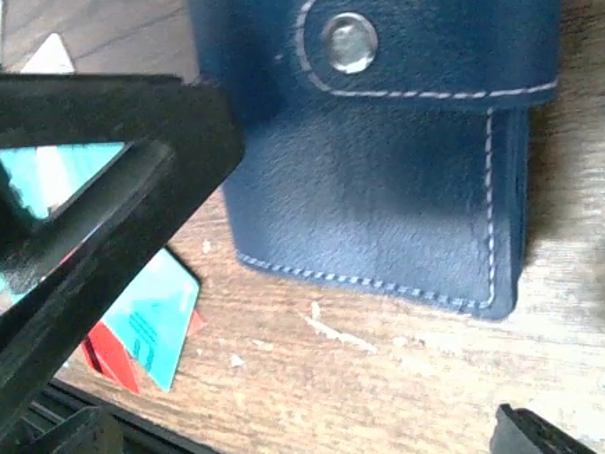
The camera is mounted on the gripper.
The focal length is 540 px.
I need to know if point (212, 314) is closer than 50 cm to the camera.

Yep

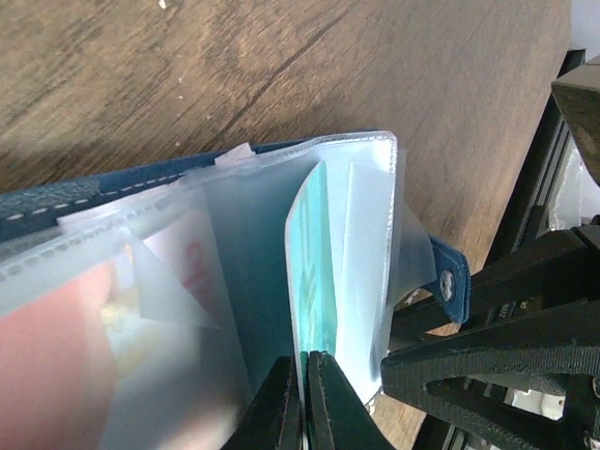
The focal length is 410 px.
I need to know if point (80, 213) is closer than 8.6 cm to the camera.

Yep

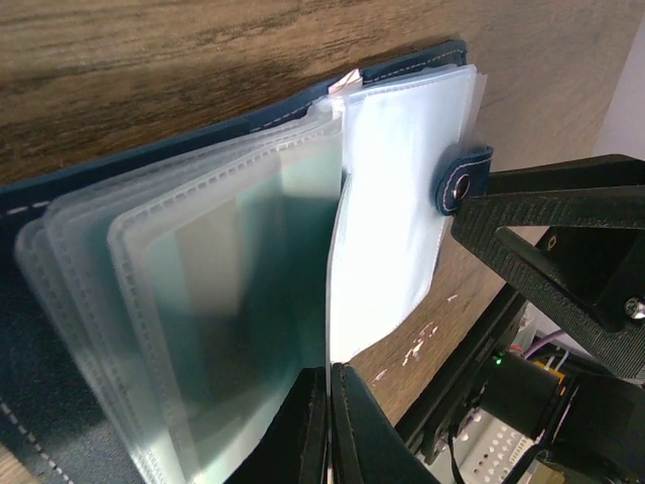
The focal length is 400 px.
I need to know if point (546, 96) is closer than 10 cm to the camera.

Nope

